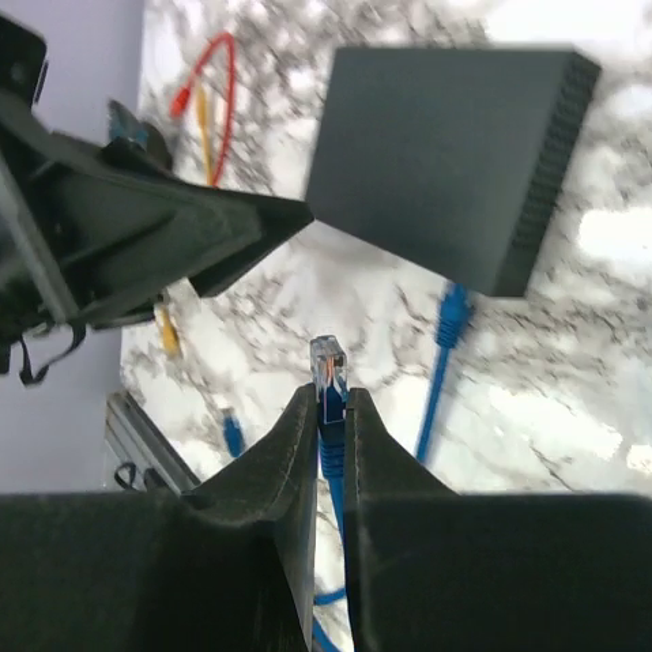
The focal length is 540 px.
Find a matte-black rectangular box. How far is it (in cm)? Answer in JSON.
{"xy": [443, 150], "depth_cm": 24.3}
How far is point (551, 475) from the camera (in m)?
0.23
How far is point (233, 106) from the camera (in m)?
0.46
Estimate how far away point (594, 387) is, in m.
0.22
